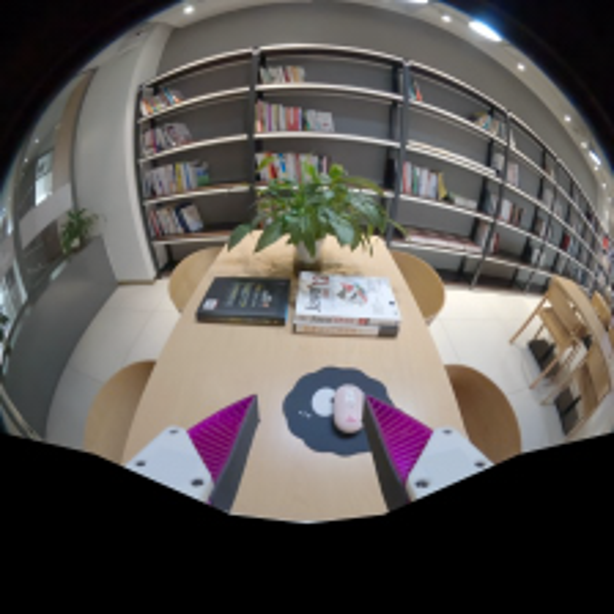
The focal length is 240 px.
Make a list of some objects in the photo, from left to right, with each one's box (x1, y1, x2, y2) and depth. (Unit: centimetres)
wooden table: [123, 233, 466, 521]; 48.7 cm
wooden chair: [170, 247, 222, 312]; 93.8 cm
white book: [181, 206, 203, 233]; 195.2 cm
black book: [195, 277, 291, 326]; 64.0 cm
green potted plant: [228, 164, 406, 269]; 66.0 cm
black mouse pad: [282, 367, 395, 455]; 43.8 cm
white book: [296, 271, 400, 326]; 62.5 cm
white book: [318, 112, 334, 132]; 142.7 cm
pink computer mouse: [334, 384, 365, 433]; 41.5 cm
wooden chair: [392, 252, 447, 323]; 91.6 cm

